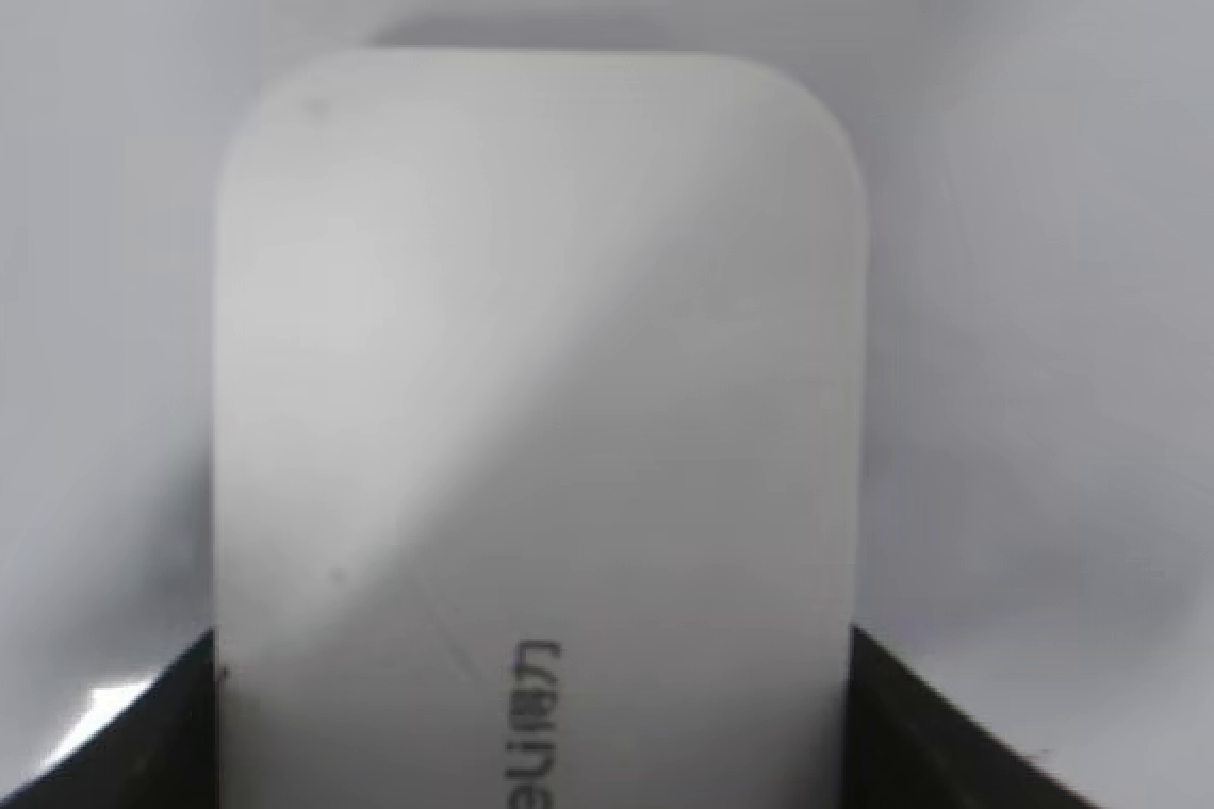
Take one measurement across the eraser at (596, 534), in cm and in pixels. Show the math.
Actual size ≈ 6.4 cm
Edges: (216, 534), (857, 534)
Size in the image = 857 - 216 = 641 px
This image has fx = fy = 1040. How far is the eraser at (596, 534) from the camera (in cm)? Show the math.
Distance = focal length * actual size / size in the image = 1040 * 6.4 / 641 = 10.4 cm
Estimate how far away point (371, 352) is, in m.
0.102
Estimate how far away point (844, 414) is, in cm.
10.3
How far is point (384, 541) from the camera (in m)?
0.103
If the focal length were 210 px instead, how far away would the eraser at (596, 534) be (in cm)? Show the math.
Distance = focal length * actual size / size in the image = 210 * 6.4 / 641 = 2.1 cm
